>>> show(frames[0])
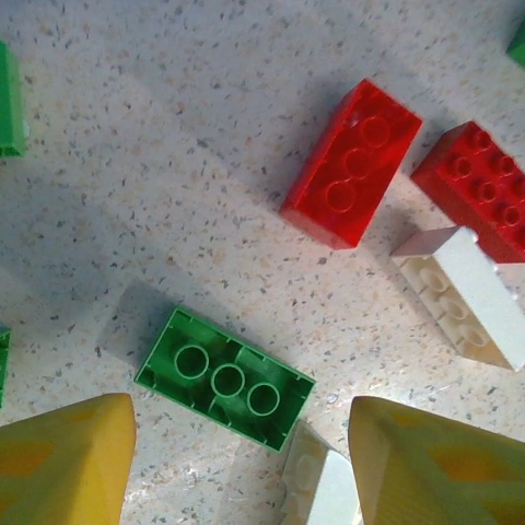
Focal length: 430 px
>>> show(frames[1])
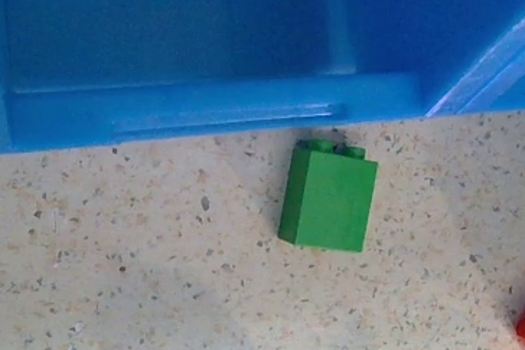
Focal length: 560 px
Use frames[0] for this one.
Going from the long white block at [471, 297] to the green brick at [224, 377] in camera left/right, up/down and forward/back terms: 10.1 centimetres to the left, 3.2 centimetres down and 0.4 centimetres back.
